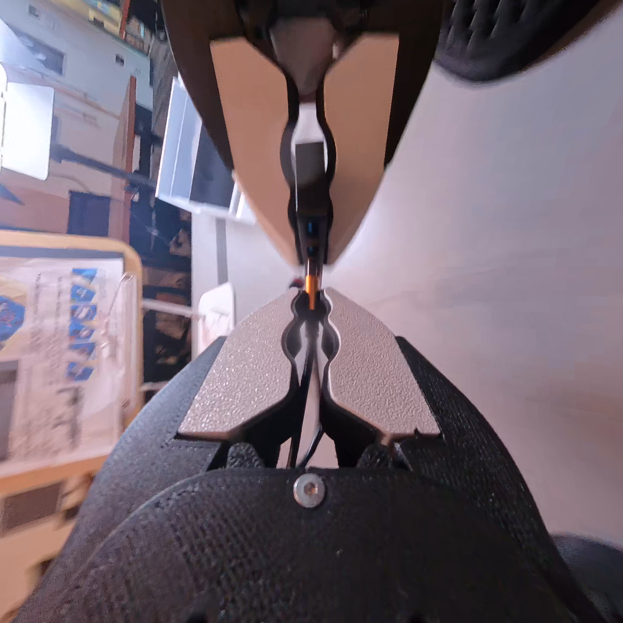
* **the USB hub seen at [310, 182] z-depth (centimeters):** 10.5
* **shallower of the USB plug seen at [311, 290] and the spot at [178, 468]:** spot at [178, 468]
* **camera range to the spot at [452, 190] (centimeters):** 21.4
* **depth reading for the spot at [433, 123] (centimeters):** 22.8
